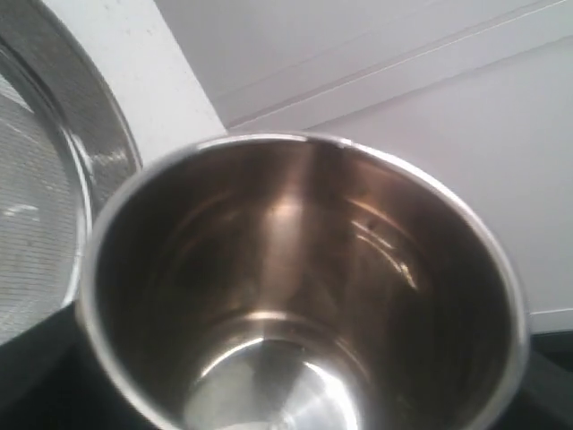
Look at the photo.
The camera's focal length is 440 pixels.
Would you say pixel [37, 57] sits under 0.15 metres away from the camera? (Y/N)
N
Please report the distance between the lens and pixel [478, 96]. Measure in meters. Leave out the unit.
0.768
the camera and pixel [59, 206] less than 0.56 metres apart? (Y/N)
Y
